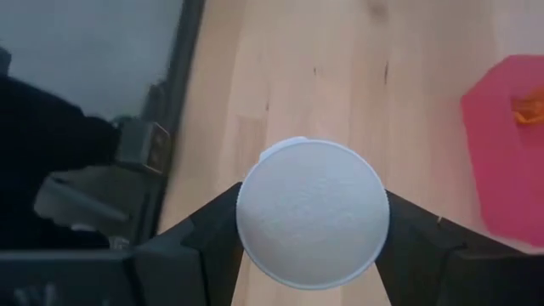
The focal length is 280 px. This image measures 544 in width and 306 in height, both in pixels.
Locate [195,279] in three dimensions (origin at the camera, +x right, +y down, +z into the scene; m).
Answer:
(-0.017, 0.028, 0.059)

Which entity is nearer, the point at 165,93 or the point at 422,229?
the point at 422,229

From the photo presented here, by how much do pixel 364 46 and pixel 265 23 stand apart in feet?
0.425

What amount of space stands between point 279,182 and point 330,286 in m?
0.033

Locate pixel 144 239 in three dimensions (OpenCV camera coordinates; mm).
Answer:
(-129, 88, 271)

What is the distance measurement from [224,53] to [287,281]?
304mm

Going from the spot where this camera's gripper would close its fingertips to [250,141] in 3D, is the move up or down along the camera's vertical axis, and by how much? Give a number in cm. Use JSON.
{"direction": "up", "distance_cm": 3.0}

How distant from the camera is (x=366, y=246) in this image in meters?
0.077

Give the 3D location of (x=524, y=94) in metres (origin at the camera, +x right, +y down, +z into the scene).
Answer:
(0.296, -0.067, 0.314)

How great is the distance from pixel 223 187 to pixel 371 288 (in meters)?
0.185

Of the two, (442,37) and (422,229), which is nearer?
(422,229)

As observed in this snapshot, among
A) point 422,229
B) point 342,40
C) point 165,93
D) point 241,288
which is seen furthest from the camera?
point 342,40

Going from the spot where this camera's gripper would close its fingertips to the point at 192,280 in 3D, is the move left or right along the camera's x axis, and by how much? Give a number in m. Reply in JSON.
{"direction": "left", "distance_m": 0.028}

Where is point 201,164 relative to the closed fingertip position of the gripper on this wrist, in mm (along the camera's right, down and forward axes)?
(-87, -5, 186)

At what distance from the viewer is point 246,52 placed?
333 millimetres

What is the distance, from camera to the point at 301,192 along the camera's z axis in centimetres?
7.9

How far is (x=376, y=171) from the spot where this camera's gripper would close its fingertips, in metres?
0.224

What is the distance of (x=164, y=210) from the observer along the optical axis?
28.2 centimetres

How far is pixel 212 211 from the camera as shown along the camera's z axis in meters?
0.076

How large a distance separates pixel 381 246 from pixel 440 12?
41.4 centimetres

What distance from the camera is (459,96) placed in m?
0.336

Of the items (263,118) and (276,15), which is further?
(276,15)

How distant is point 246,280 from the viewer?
0.268m

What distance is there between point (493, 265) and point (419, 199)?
0.289 m

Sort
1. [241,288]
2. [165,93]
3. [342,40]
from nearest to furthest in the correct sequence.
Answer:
[241,288], [165,93], [342,40]

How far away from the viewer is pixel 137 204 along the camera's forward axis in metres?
0.281

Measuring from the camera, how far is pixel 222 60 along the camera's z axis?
12.90 inches
